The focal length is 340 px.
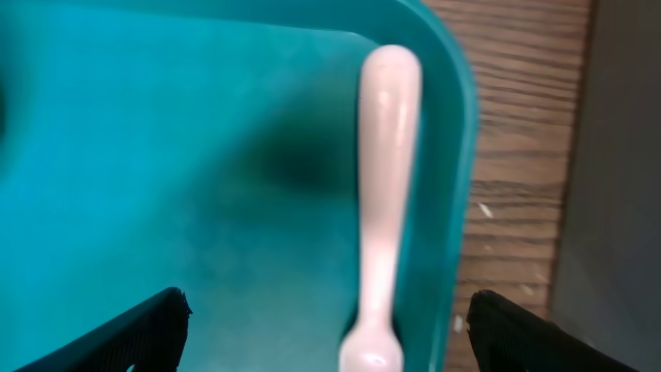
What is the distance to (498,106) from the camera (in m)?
0.132

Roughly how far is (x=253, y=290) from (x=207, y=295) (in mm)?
20

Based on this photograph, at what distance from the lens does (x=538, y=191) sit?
134 millimetres

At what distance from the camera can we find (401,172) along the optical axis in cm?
12.4

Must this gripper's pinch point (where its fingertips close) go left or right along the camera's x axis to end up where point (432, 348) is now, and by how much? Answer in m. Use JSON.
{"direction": "right", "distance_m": 0.040}

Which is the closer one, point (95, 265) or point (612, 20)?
point (612, 20)

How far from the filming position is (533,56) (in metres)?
0.130

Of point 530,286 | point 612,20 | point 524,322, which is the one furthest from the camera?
point 530,286

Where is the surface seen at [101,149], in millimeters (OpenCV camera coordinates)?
(-92, -14, 136)

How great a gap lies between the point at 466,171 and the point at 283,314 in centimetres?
9.2

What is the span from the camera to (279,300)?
0.139m

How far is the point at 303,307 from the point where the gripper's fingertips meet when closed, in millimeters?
48

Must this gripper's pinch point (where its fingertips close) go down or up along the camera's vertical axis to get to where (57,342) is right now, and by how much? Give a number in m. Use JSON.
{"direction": "down", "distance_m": 0.034}

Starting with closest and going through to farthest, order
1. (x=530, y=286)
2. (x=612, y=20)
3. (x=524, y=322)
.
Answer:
(x=524, y=322), (x=612, y=20), (x=530, y=286)

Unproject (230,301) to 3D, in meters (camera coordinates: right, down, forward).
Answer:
(-0.040, 0.049, 0.140)

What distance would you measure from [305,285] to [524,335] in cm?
8.6

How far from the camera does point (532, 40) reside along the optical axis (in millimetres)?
129

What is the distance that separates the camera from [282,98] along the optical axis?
0.132 meters

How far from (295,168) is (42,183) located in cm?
10.6

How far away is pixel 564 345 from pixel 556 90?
0.350 feet

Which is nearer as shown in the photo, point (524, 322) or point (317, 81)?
point (524, 322)

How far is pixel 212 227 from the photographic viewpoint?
13.7 centimetres

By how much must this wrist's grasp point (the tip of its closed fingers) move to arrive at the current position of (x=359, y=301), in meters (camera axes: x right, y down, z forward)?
(0.013, 0.011, 0.037)

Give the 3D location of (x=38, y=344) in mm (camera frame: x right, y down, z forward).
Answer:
(-126, 70, 145)

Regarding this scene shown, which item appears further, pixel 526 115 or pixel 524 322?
pixel 526 115

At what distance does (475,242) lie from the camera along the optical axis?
0.448 ft
